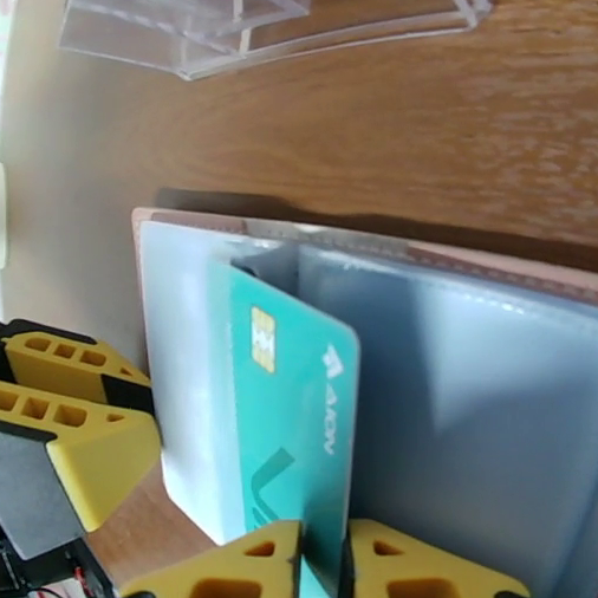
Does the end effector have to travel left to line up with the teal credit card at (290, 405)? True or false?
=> True.
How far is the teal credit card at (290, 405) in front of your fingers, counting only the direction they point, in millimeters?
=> 8 millimeters.
